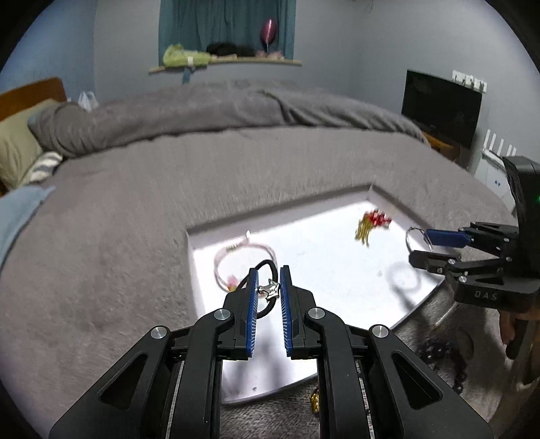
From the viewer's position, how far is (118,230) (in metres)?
0.264

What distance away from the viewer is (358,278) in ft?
0.685

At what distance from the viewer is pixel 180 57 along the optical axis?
55.03 inches

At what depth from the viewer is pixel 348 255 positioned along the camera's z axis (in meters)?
0.235

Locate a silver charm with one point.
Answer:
[269,289]

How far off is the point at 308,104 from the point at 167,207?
2.056 feet

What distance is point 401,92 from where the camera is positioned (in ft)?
4.679

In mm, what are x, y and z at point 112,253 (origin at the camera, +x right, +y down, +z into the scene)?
(-221, 42, 228)

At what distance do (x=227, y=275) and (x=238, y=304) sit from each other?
134mm

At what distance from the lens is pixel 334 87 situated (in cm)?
207.2

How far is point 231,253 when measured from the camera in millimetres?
239

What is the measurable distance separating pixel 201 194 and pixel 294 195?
0.156 meters

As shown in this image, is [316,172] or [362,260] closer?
[362,260]

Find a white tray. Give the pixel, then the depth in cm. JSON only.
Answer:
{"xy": [337, 277], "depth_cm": 21.2}

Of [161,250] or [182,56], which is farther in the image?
[182,56]

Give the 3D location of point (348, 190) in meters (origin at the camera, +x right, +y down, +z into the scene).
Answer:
(0.118, -0.049, 0.295)

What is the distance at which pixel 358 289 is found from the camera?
0.650ft

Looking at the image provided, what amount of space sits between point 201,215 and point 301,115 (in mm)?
555

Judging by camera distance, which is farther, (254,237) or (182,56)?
(182,56)

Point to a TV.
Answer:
(442, 104)
